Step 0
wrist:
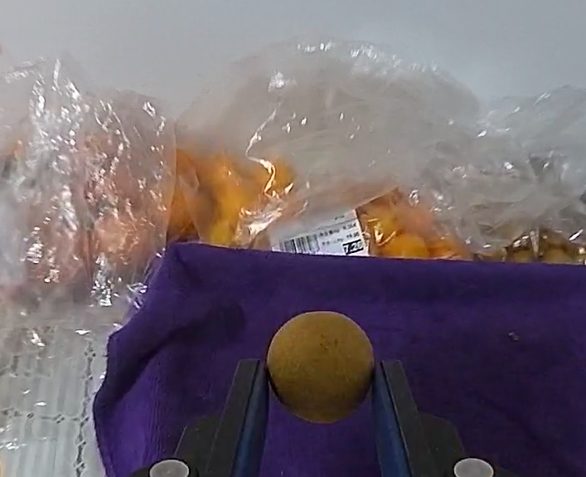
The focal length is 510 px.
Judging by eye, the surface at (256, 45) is thirty-three centimetres from the camera.
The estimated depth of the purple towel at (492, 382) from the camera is twenty-eight centimetres.
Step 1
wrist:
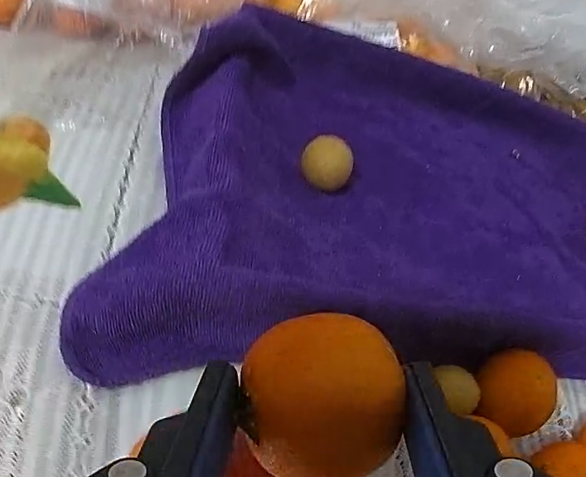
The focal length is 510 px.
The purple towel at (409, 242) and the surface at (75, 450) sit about eighteen centimetres from each other.
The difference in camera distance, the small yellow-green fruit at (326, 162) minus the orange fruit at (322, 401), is fifteen centimetres.
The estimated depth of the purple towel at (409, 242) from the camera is twenty-six centimetres.
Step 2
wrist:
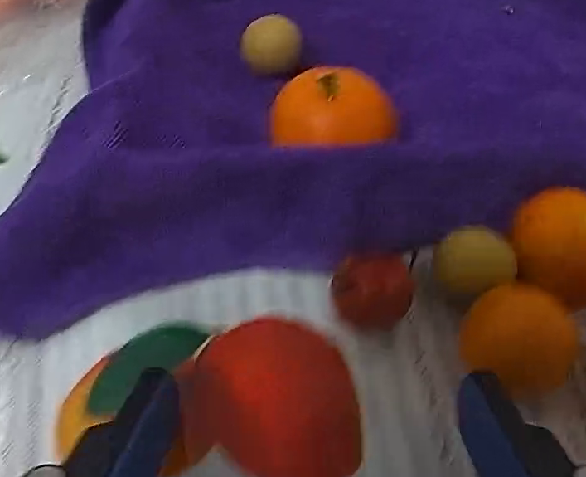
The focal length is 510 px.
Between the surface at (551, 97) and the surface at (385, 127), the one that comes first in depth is the surface at (385, 127).
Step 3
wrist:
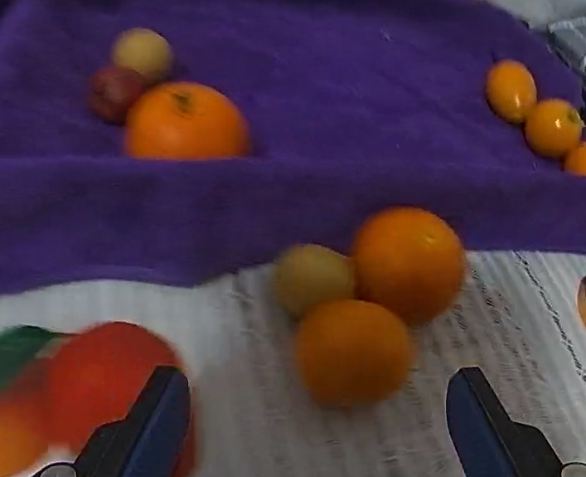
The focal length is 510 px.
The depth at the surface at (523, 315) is nineteen centimetres.
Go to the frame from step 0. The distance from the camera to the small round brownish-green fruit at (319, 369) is eleven centimetres.
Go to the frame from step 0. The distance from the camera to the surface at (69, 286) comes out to twenty-six centimetres.
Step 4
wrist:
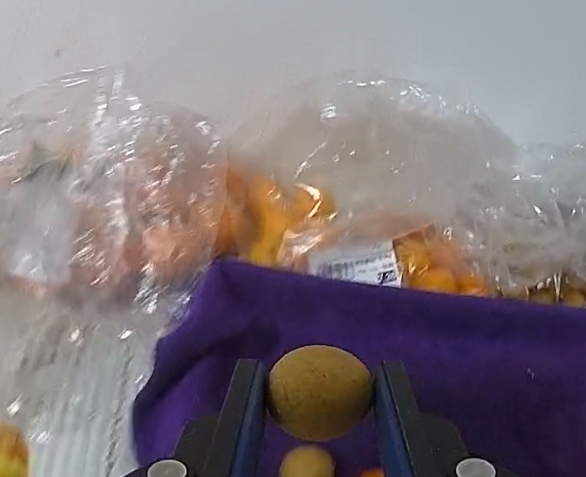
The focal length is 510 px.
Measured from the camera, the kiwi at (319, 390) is eleven centimetres away.
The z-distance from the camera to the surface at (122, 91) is twenty-eight centimetres.
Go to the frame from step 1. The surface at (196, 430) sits eight centimetres from the camera.
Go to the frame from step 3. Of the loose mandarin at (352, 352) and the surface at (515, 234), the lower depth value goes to the loose mandarin at (352, 352).
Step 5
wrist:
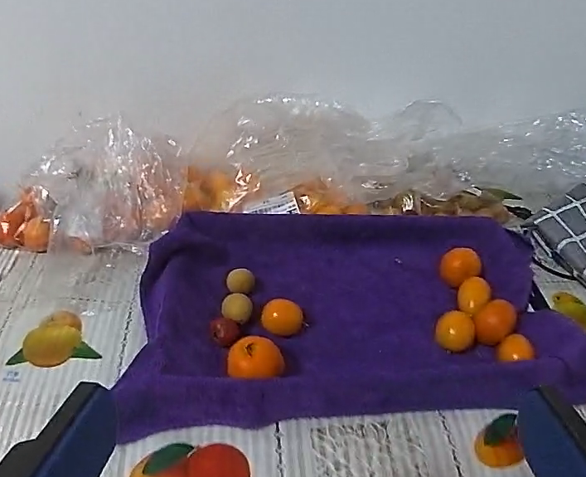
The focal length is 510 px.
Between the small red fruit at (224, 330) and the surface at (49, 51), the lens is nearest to the small red fruit at (224, 330).
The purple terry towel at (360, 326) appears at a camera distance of forty-three centimetres.
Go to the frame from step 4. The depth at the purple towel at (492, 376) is thirty centimetres.
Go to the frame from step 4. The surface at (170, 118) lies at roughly thirty centimetres from the camera.
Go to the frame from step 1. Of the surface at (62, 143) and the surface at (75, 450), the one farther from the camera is the surface at (62, 143).
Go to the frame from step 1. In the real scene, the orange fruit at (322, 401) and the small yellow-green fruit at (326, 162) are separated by sixteen centimetres, point to point.
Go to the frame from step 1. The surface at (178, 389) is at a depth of eighteen centimetres.
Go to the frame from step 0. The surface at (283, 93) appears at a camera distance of thirty centimetres.
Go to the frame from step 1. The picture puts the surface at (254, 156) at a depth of twenty-four centimetres.
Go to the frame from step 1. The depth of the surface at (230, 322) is eighteen centimetres.
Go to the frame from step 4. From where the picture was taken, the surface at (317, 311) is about thirty centimetres away.
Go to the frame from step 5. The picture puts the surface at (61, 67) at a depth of fifty-three centimetres.
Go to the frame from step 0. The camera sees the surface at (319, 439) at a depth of twenty-four centimetres.
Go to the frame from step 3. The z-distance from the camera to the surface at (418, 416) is fifteen centimetres.
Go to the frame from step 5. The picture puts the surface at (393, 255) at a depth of fifty-one centimetres.
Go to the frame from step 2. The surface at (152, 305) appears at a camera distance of fifteen centimetres.
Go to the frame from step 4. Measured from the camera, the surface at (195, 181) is thirty centimetres away.
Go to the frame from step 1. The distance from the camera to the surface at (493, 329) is twenty centimetres.
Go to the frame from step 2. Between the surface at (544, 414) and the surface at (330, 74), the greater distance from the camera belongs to the surface at (330, 74).
